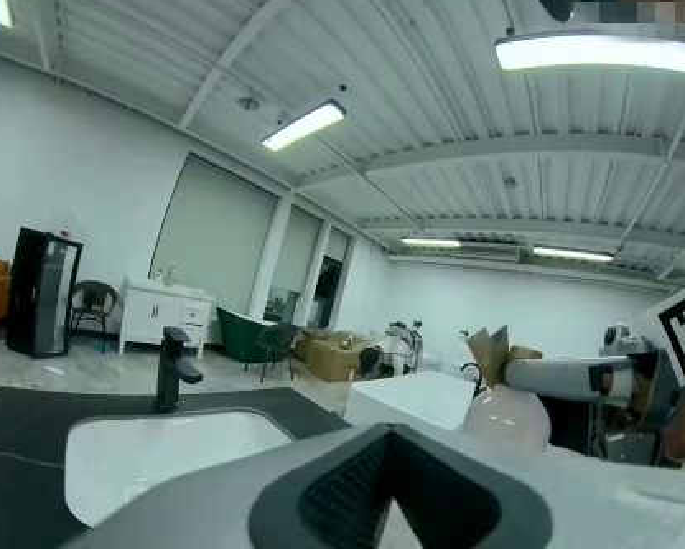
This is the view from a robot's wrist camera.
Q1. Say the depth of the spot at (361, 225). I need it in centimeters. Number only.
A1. 470.7

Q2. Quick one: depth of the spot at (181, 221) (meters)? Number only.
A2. 3.077

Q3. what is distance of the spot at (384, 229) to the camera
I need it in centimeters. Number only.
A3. 440.4

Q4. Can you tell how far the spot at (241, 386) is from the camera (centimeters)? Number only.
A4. 236.5

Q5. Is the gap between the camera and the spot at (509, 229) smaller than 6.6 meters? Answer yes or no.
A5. Yes

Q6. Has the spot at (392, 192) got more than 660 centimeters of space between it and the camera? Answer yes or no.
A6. No

